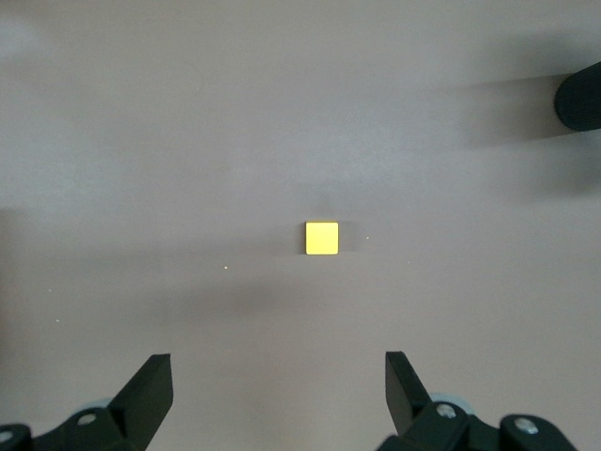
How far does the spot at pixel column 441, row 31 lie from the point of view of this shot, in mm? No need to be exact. Approximately 575 millimetres.
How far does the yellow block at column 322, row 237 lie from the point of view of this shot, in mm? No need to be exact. Approximately 582 millimetres.
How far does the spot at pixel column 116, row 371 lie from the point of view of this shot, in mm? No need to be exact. Approximately 648 millimetres.
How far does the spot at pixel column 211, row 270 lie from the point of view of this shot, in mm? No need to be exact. Approximately 625 millimetres.
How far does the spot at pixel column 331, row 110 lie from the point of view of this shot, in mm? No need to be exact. Approximately 592 millimetres.
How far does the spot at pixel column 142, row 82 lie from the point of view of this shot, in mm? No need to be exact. Approximately 591 millimetres.
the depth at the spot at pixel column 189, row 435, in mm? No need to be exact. Approximately 660 millimetres.
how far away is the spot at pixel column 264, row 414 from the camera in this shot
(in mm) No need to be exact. Approximately 653 millimetres.
